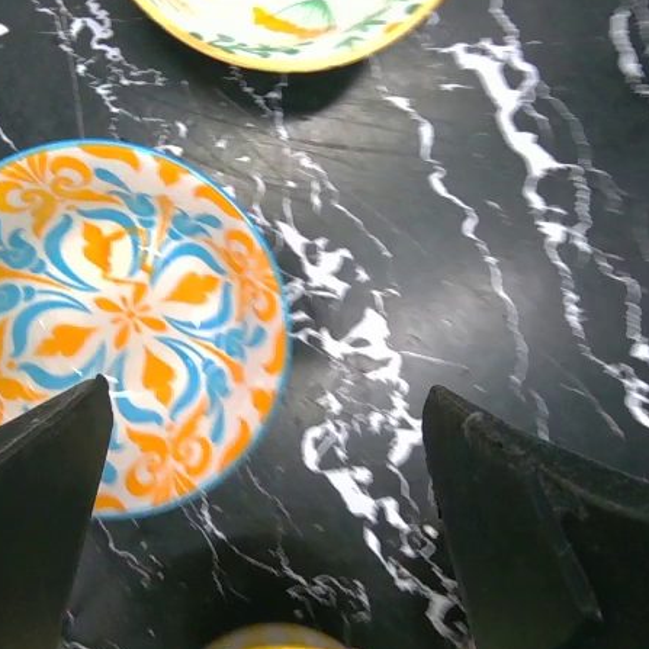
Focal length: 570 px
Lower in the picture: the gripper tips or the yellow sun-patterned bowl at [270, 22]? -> the gripper tips
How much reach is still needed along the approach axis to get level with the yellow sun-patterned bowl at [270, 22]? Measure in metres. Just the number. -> 0.130
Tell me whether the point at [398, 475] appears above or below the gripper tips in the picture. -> below
